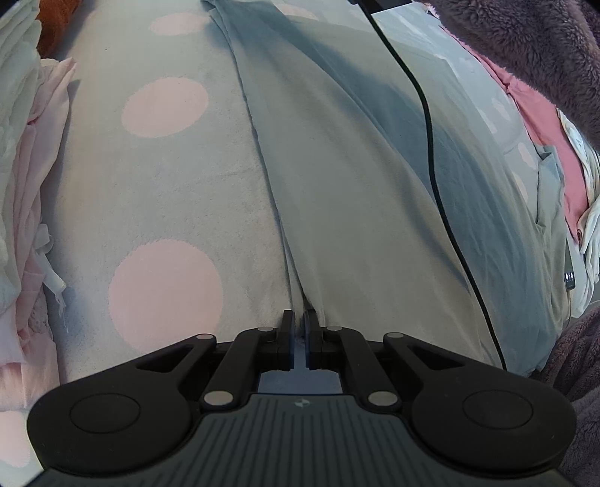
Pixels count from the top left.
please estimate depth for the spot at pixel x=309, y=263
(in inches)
7.0 in.
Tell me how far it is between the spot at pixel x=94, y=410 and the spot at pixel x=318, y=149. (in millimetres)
It comes to 216 mm.
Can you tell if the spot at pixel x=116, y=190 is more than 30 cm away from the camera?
no
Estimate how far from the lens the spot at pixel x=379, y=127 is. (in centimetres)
It's roughly 25.0 cm from the lens.
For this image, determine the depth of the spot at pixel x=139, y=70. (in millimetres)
About 183 mm from the camera.
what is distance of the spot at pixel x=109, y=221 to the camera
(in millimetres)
Its depth is about 145 mm.
